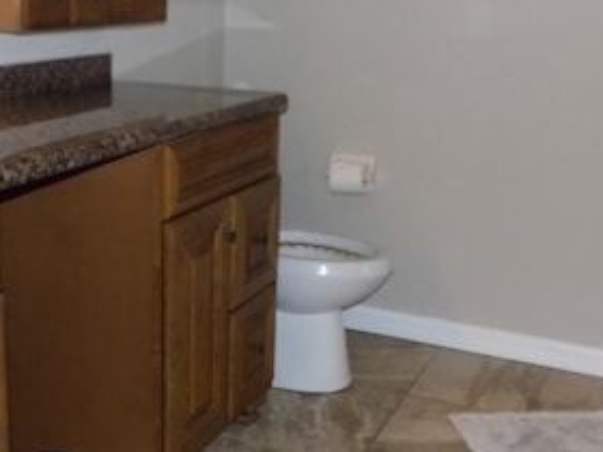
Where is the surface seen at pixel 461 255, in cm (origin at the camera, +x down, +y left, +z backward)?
(9, -49, -300)

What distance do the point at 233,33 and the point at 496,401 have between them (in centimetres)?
142

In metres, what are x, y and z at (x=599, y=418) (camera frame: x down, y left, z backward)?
(0.51, -0.79, -2.64)

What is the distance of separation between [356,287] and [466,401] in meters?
0.47

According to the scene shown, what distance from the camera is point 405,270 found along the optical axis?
3.08m

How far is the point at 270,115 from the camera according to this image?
2298 millimetres

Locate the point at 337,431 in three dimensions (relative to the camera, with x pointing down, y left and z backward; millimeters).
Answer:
(533, -88, -2486)

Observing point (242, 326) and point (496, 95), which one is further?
point (496, 95)

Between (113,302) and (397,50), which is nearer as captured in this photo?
(113,302)

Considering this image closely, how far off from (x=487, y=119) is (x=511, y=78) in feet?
0.45

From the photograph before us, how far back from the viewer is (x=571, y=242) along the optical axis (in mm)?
2870

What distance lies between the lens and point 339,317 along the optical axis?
2690 millimetres

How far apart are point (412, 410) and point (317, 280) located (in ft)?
1.48

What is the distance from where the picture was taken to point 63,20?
207cm

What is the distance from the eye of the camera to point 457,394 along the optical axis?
108 inches

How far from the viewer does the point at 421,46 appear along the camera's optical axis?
2.90 m

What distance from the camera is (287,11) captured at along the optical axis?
304 cm

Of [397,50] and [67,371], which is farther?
[397,50]

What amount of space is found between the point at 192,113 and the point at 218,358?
589 millimetres

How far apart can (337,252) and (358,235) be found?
0.35m

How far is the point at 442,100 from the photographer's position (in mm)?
2910
